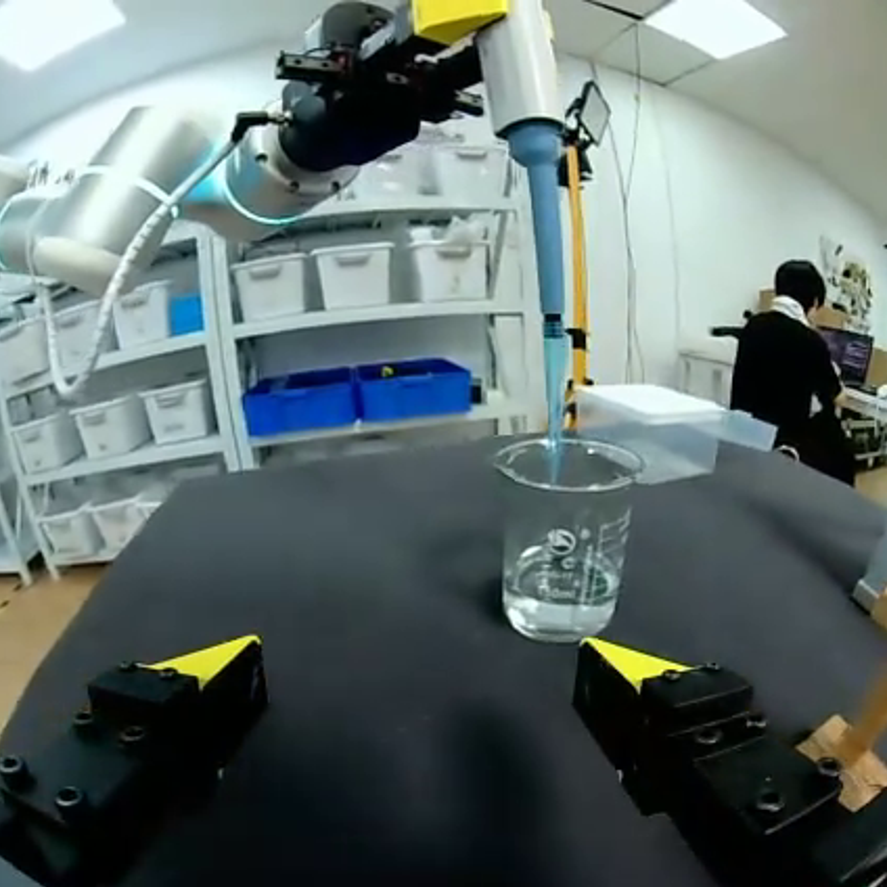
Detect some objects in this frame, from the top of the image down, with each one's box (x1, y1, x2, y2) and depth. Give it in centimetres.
white storage bin: [431, 144, 508, 203], 136.4 cm
white storage bin: [410, 238, 487, 303], 147.3 cm
white storage bin: [312, 243, 393, 310], 144.4 cm
white storage bin: [230, 253, 308, 322], 143.3 cm
white storage bin: [115, 282, 169, 349], 136.5 cm
blue plastic bin: [169, 295, 205, 337], 141.9 cm
blue plastic bin: [358, 358, 473, 423], 155.7 cm
blue plastic bin: [243, 368, 358, 435], 150.2 cm
white storage bin: [140, 379, 215, 443], 154.1 cm
white storage bin: [71, 393, 151, 458], 146.3 cm
clear glass beaker: [494, 439, 642, 642], 16.5 cm
white storage bin: [38, 504, 103, 561], 152.8 cm

